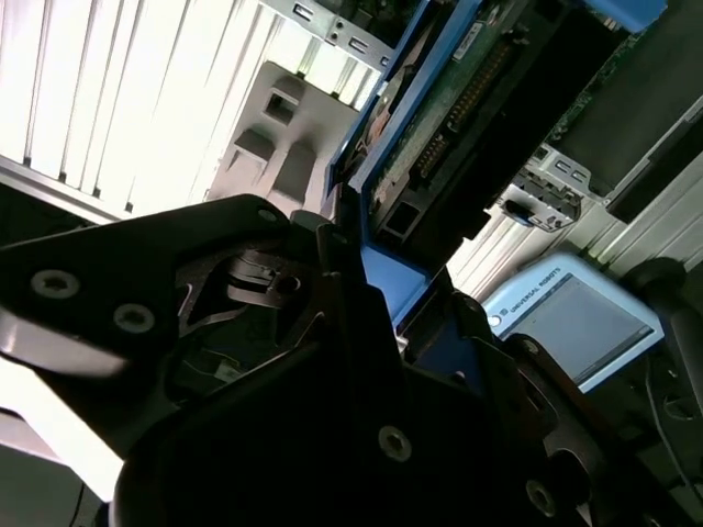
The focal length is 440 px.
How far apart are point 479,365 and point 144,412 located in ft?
0.23

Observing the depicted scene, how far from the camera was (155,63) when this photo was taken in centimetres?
43.0

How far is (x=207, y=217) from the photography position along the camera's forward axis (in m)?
0.10

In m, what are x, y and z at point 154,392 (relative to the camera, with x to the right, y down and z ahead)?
(-0.031, 0.021, 0.069)

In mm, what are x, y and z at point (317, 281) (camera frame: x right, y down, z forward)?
(-7, 5, 102)

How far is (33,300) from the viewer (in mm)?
63

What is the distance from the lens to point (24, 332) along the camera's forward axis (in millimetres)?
61

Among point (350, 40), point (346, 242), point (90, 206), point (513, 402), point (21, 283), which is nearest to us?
point (21, 283)

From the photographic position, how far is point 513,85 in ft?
0.38

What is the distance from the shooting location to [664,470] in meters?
1.90

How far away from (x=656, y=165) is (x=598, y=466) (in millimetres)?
280

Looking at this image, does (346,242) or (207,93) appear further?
(207,93)

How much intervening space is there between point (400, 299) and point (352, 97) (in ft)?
1.16

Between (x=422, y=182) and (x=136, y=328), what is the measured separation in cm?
9.3

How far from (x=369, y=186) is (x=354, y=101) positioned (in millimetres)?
316

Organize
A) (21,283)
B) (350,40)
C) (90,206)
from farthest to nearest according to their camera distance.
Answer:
(90,206) > (350,40) > (21,283)

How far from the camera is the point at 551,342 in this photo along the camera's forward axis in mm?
573

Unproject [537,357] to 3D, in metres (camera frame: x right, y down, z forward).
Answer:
(0.052, 0.027, 0.121)

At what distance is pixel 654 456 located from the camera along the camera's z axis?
1903 millimetres

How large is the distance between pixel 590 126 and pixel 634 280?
0.25 metres

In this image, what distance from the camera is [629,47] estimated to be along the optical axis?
1.320ft

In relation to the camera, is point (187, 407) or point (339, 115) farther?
point (339, 115)

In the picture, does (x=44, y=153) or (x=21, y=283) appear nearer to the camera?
(x=21, y=283)
